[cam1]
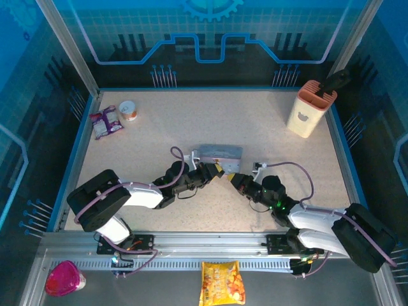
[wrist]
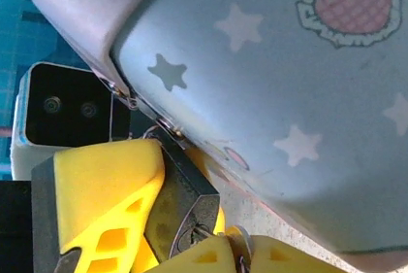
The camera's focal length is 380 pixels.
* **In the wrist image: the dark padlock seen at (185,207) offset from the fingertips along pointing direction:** 20mm.
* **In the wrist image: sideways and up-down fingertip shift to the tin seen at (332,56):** 13mm to the right; 56mm up.
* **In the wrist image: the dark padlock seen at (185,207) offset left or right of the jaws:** 17mm to the left.
